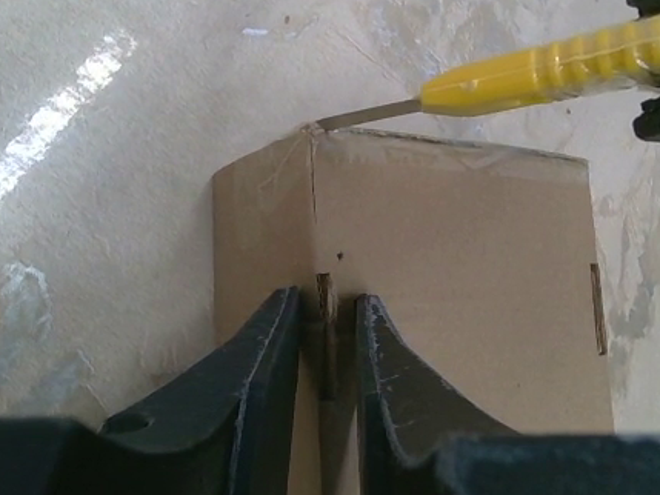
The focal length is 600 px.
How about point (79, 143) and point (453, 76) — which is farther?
point (79, 143)

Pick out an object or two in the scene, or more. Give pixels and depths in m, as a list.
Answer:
- yellow-handled blade [580, 66]: 0.091 m
- express box [457, 265]: 0.164 m

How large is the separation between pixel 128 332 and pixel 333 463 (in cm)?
7.4

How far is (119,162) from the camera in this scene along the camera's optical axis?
18.0cm

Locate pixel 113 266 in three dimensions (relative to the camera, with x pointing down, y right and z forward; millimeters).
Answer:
(5, -63, 177)

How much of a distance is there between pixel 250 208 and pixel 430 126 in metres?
0.11

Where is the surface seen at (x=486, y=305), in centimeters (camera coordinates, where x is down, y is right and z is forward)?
(1.6, 4.4, 16.9)

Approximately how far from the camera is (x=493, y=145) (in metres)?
0.17

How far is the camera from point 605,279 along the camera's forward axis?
301 millimetres

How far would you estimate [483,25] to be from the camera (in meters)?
0.27

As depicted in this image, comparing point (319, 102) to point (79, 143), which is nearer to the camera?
point (79, 143)

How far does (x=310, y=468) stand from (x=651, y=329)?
251 millimetres

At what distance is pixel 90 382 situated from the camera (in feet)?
0.56

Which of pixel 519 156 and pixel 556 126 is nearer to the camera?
pixel 519 156

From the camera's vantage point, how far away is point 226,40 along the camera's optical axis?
20.0 cm

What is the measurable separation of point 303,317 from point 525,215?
0.256 feet

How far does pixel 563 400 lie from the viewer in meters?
0.18

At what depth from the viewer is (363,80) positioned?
229 millimetres
